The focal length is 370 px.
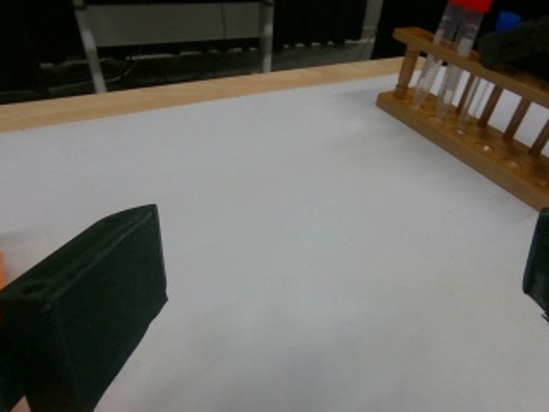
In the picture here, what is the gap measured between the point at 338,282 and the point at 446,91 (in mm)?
249

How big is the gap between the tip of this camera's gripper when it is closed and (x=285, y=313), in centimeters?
11.3

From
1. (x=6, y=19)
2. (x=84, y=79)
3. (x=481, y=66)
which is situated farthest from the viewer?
(x=84, y=79)

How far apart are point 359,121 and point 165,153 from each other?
201mm

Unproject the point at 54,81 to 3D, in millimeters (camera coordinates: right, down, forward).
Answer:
(-1002, -570, 1797)

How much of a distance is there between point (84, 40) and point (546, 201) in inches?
63.35

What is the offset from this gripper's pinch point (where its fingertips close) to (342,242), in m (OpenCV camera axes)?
(0.027, 0.018, 0.143)

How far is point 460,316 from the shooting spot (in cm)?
21.3

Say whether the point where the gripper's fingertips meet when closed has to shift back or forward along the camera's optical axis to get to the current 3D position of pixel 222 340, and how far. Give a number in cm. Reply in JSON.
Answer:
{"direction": "forward", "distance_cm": 8.5}

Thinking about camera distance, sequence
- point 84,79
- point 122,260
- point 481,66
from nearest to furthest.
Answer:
point 122,260
point 481,66
point 84,79

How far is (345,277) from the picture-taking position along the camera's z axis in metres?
0.233

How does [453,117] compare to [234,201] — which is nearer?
[234,201]

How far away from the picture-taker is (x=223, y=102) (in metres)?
0.405

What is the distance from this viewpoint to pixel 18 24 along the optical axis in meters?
1.316

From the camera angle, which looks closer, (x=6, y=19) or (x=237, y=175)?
(x=237, y=175)

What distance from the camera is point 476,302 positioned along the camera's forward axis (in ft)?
0.726

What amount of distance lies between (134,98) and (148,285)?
1.327 ft

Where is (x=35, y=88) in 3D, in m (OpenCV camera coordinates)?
(-0.884, -0.437, 1.465)

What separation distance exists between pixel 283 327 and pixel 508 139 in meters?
0.303

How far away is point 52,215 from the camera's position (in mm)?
261

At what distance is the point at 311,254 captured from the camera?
24.6 cm

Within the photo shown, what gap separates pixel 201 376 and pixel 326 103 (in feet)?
1.061

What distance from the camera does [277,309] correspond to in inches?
8.37

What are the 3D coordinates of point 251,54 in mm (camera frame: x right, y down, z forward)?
(-133, -909, 2251)

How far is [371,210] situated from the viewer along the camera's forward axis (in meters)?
0.284

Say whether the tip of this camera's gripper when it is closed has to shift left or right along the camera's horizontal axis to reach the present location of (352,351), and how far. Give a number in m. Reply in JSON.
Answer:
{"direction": "right", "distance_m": 0.022}

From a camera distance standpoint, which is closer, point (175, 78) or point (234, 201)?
point (234, 201)
